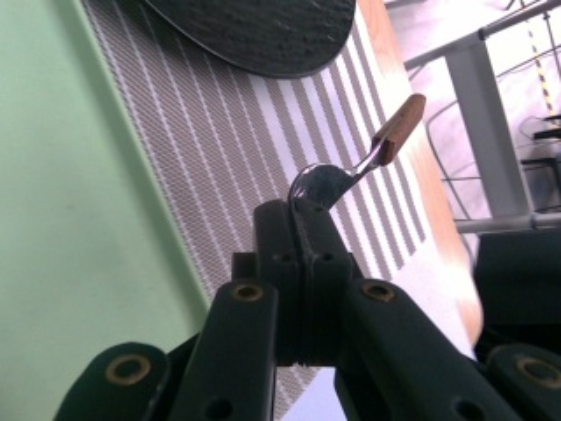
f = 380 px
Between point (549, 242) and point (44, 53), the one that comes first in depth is point (44, 53).
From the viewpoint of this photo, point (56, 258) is 13 centimeters away.
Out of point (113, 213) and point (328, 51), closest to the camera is point (113, 213).
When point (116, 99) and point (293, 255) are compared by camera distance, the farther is point (116, 99).
